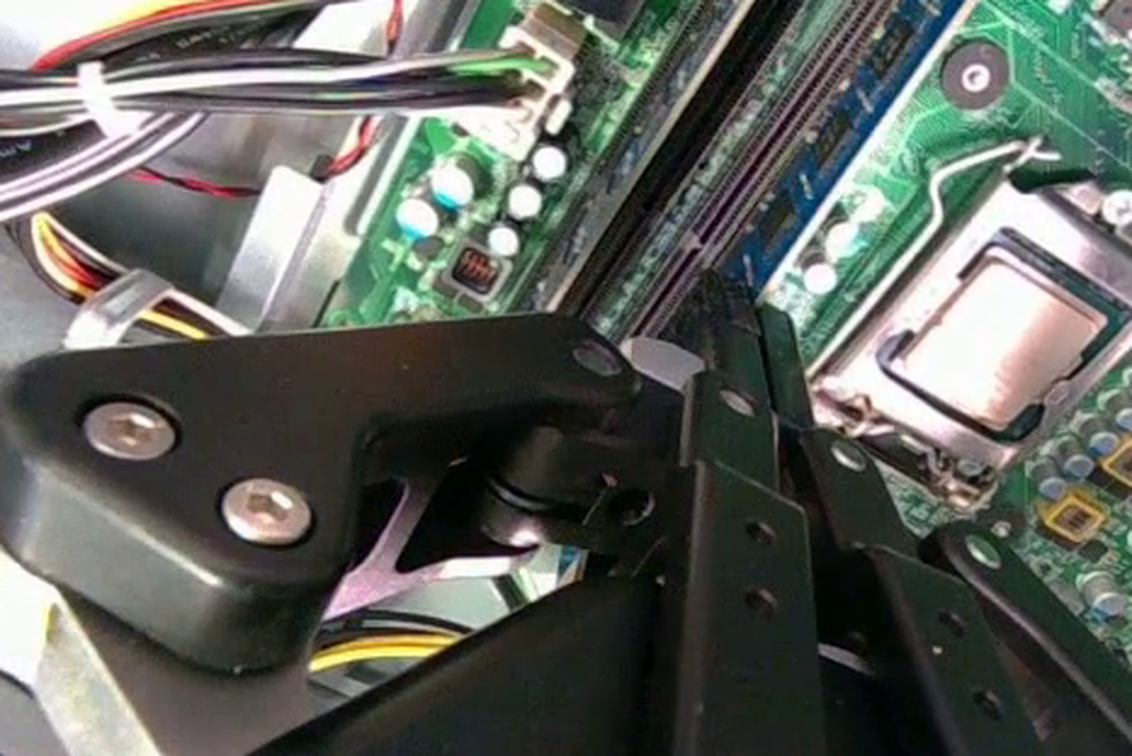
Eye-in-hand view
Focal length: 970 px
Query: Moving the motherboard located at (1067,154) which way, right or left, would make it more off-centre in the picture?
Result: right
Query: Would a small pan to the right move the CPU socket located at (970,353) closer to the edge of the picture?
Result: no
Query: In a selfie-style mirrored version of this photo, is the CPU socket located at (970,353) on the left side?
Result: yes
